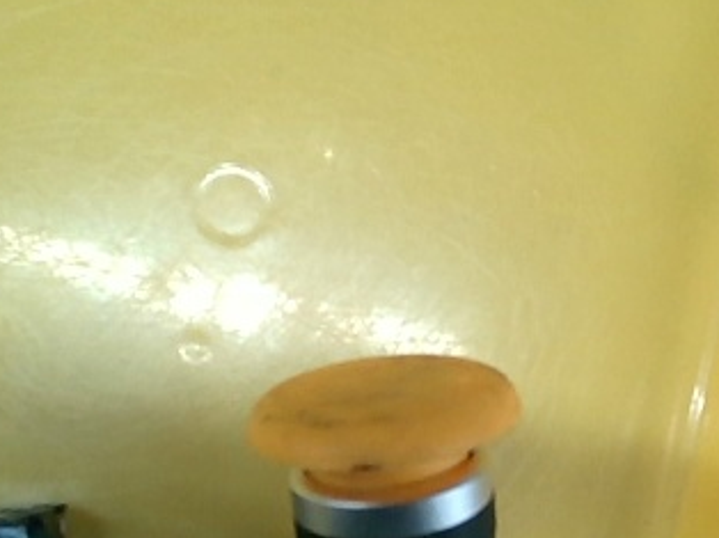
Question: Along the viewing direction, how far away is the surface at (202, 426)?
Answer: around 181 millimetres

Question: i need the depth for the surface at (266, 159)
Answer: around 189 millimetres

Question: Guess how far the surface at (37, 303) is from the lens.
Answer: around 182 millimetres

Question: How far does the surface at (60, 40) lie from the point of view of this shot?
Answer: around 189 millimetres

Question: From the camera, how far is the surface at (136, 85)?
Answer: around 189 millimetres

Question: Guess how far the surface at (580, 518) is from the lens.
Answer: around 185 millimetres

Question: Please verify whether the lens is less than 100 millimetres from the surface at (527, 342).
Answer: no

